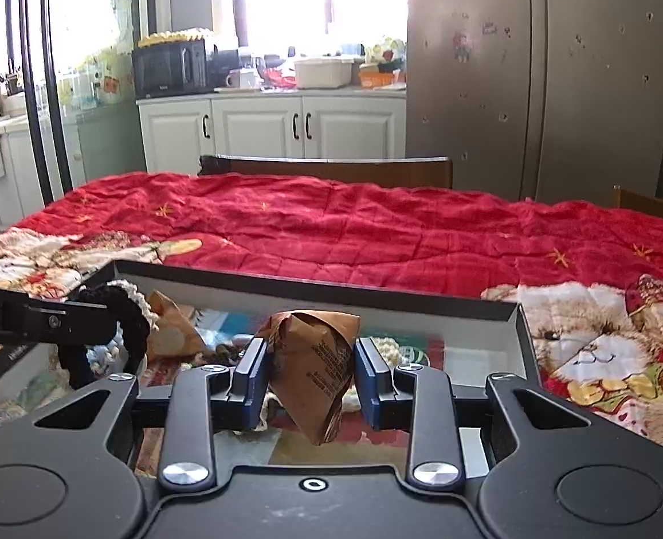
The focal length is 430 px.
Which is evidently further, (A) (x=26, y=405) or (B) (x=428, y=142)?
(B) (x=428, y=142)

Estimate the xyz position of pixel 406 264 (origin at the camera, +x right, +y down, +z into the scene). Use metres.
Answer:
(0.069, -0.004, 0.389)

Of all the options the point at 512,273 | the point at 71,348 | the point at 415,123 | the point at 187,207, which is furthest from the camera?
the point at 415,123

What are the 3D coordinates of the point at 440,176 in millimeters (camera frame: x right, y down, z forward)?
(174, -146, 652)

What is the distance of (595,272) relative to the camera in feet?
1.18

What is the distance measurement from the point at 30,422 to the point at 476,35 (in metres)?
1.36

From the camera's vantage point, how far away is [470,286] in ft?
1.17

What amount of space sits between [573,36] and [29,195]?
2.89 m

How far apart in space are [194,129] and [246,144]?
0.942ft

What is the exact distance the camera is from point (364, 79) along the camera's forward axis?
5.690ft

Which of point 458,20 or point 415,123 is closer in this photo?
point 458,20

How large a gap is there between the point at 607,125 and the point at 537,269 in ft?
3.58

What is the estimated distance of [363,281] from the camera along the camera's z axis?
367 mm

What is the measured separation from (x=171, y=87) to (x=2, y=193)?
159.7cm

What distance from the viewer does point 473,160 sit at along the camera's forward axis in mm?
1280

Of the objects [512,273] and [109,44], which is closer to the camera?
[512,273]

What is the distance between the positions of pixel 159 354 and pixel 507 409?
23.4 cm

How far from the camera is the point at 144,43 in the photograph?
177.8cm

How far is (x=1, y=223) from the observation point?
7.923 ft

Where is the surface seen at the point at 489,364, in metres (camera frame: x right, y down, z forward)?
(0.103, 0.063, 0.263)

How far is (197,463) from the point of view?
0.194 ft

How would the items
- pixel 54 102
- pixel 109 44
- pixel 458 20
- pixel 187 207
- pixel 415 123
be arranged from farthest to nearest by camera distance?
pixel 109 44 → pixel 54 102 → pixel 415 123 → pixel 458 20 → pixel 187 207

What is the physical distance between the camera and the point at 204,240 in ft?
1.47
